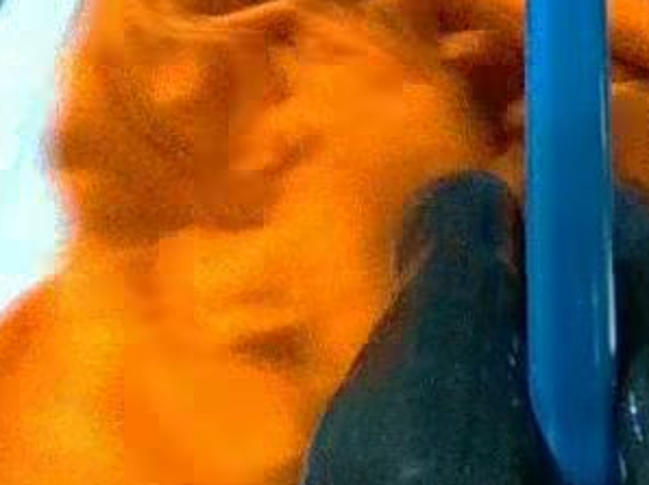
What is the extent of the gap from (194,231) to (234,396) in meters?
0.03

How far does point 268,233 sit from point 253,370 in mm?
20

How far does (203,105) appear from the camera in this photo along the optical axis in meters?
0.14

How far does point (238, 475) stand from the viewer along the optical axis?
0.12 meters

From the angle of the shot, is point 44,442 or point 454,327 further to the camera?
point 44,442

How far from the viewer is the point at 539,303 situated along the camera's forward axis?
0.218 feet

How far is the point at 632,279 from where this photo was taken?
0.07 meters

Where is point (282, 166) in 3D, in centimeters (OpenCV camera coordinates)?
(-0.6, -1.2, 13.8)

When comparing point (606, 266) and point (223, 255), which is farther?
point (223, 255)

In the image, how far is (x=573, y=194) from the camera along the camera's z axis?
69 mm

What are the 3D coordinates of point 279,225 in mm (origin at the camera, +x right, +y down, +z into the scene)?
(-6, -3, 133)

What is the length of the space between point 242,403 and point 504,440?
69mm

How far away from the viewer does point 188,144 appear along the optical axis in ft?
0.47

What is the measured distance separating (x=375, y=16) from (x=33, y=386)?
0.269ft

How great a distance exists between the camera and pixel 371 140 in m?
0.13

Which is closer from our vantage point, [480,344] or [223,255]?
[480,344]

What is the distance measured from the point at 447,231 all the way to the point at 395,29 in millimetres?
91

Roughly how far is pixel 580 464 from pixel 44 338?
9.1 centimetres

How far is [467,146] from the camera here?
134 millimetres

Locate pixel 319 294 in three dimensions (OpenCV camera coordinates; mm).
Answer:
(0, 7, 125)

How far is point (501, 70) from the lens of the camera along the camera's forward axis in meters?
0.17
